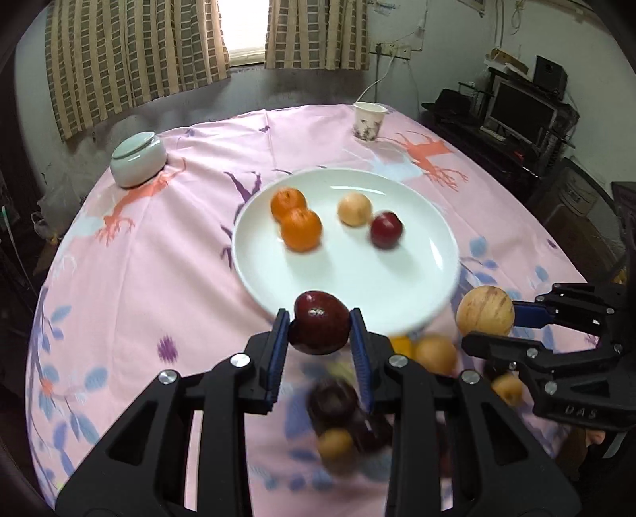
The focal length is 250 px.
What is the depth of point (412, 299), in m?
0.237
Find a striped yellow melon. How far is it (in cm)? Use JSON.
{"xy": [484, 310], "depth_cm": 12.0}
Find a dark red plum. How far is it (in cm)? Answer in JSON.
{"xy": [320, 326], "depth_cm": 10.7}
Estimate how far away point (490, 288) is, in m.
0.130
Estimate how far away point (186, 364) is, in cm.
18.9
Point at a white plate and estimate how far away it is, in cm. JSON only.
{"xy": [417, 294], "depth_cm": 24.0}
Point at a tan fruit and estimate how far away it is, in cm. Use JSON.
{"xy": [354, 209], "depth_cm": 28.9}
